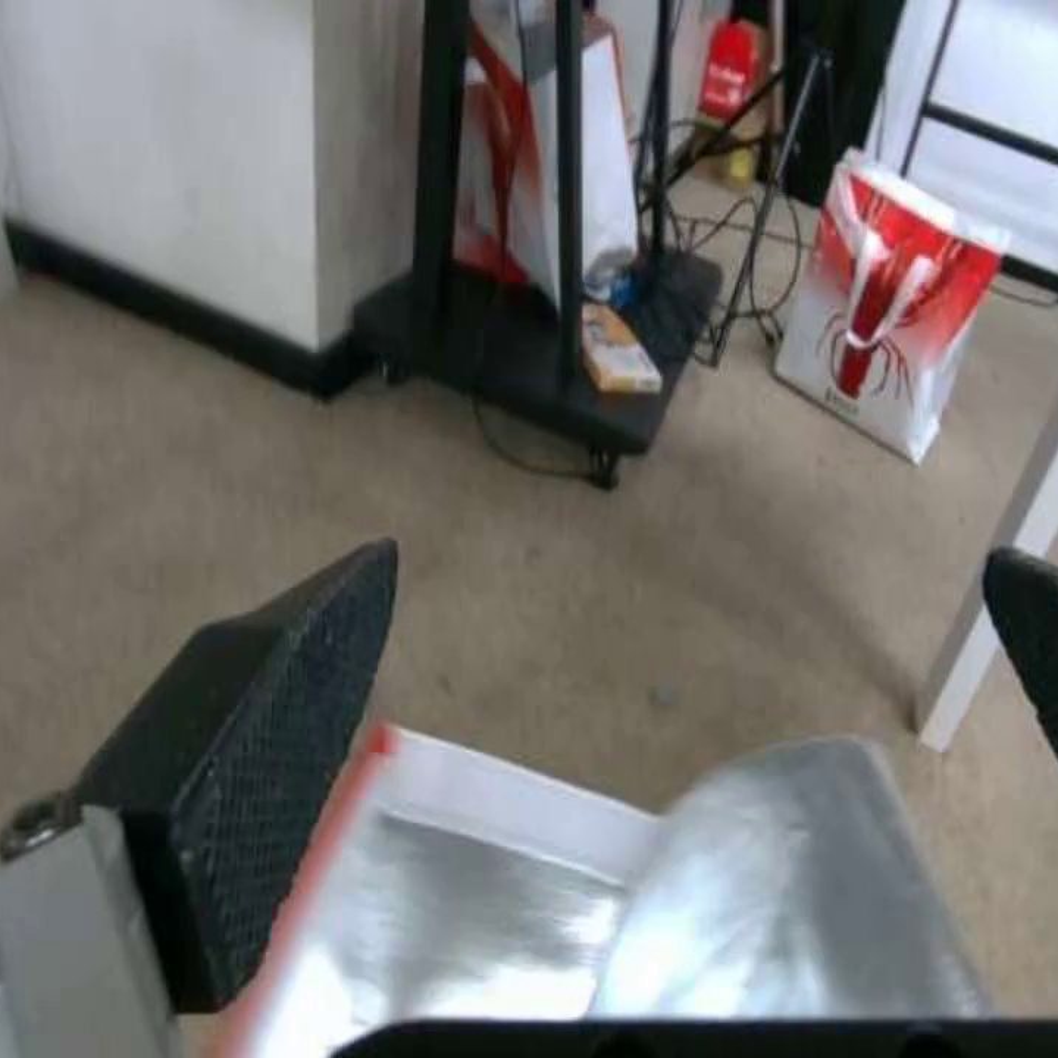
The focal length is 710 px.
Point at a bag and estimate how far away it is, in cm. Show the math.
Position in the image: (901, 269)
Edge pixels: (803, 276), (963, 336)
Size in pixels = √((963 - 803)² + (336 - 276)²) = 171 px
True size ≈ 27.2 cm
Distance from the camera = focal length × true size / size in pixels = 710 × 27.2 / 171 = 112.9 cm
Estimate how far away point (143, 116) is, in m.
0.831
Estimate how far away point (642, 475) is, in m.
0.979
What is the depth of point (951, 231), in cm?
110.8
